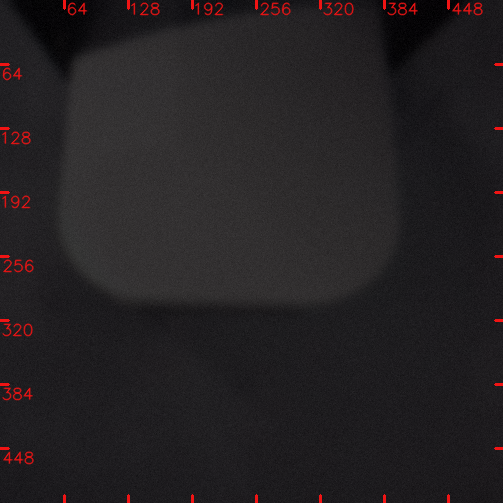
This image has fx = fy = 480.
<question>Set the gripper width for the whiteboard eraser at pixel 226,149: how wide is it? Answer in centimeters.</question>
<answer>6.2</answer>
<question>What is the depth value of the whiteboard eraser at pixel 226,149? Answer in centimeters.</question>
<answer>9.0</answer>
